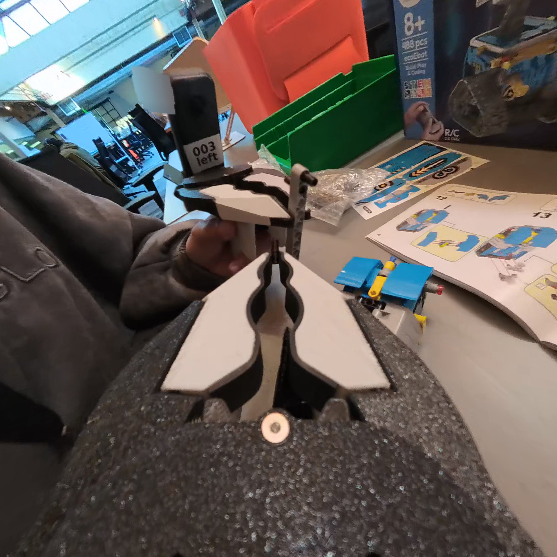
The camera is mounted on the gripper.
Input: The beam located at (298, 211) vs the kit box located at (482, 69): is the first one nearer the camera? (yes/no)
Output: Yes.
Input: How far does the blue partly built model located at (388, 280) lie from the point of view of this shot?
Output: 17.9 cm.
Input: which one closer to camera, the spot at pixel (114, 378) or the green bin located at (325, 129)?
Output: The spot at pixel (114, 378).
